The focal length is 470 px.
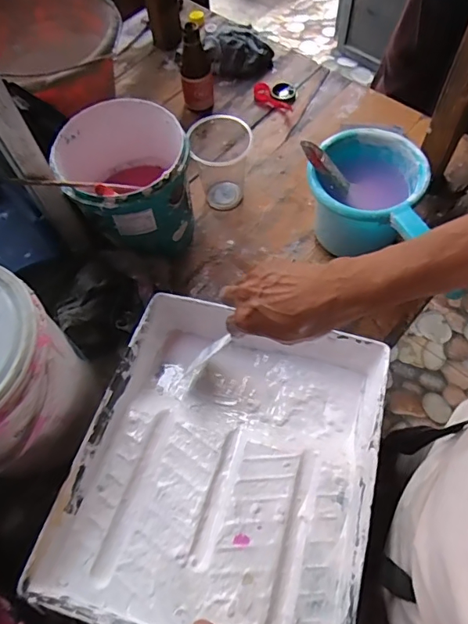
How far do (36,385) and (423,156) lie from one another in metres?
0.514

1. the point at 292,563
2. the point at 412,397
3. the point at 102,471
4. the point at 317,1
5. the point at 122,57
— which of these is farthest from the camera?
the point at 317,1

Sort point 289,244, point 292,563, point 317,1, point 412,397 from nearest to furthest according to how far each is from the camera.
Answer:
point 292,563 < point 289,244 < point 412,397 < point 317,1

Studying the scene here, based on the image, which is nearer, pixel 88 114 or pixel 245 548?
pixel 245 548

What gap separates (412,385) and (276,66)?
926mm

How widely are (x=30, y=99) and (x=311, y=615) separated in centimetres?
64.8

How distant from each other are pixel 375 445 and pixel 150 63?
0.798m

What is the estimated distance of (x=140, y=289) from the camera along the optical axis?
609mm

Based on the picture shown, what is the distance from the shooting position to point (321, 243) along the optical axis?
26.59 inches

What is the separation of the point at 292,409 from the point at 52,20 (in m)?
0.726

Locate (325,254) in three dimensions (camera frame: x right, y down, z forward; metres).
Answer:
(0.132, -0.083, 0.674)

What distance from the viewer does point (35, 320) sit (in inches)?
16.91

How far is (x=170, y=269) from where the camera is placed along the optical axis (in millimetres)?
659

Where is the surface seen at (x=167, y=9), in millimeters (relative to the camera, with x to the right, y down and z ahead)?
(-126, -571, 880)

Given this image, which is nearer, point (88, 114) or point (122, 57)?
point (88, 114)

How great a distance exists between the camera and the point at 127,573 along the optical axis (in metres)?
0.448

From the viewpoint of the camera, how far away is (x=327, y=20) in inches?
85.64

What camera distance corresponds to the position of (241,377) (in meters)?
0.585

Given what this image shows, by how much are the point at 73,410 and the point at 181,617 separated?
9.73 inches

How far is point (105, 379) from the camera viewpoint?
2.027 feet

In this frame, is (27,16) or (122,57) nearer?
(27,16)

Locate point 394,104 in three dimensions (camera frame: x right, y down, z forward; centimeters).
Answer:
(27.6, -35.8, 80.3)

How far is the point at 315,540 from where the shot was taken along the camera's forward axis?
45.5cm
